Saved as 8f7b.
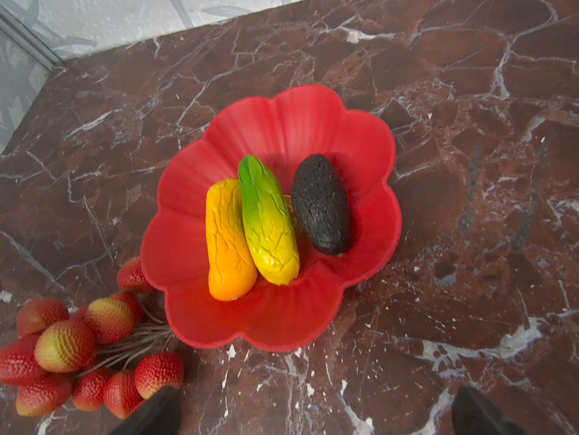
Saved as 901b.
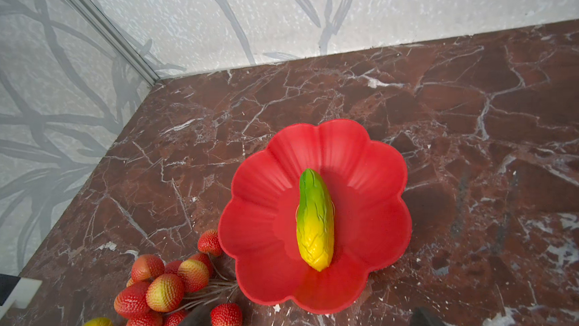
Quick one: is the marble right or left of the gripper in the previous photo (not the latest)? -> Right.
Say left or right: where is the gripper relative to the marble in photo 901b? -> Left.
